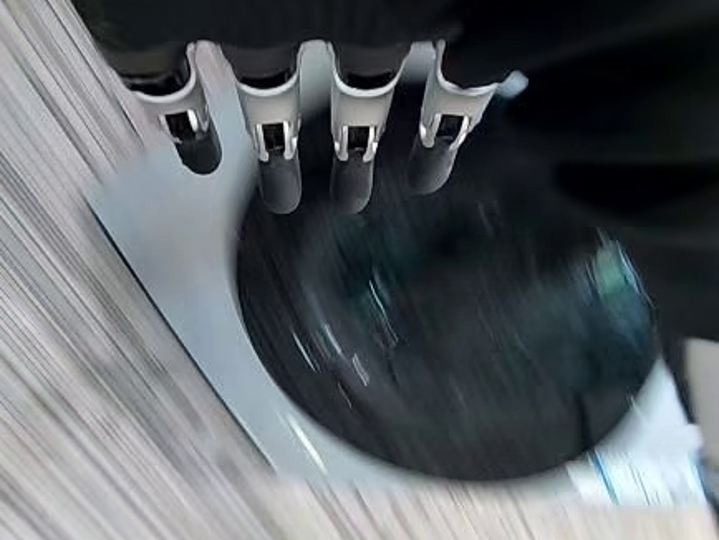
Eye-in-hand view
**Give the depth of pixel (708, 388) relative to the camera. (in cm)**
24.0 centimeters

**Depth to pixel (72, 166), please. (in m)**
0.684 meters

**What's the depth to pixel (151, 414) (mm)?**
695 millimeters

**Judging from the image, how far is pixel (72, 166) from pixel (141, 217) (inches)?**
4.3 inches

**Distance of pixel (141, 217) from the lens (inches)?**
27.3 inches

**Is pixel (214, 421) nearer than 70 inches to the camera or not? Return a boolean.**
True

